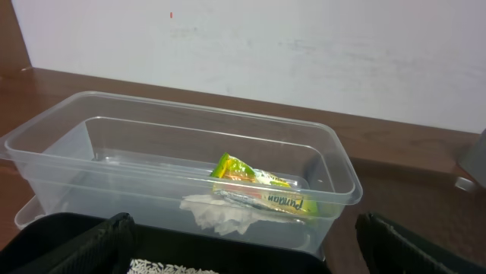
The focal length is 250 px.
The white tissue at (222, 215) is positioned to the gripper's left.
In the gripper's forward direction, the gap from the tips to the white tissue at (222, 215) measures 12 cm.
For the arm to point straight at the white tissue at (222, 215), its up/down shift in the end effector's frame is 11 cm down.
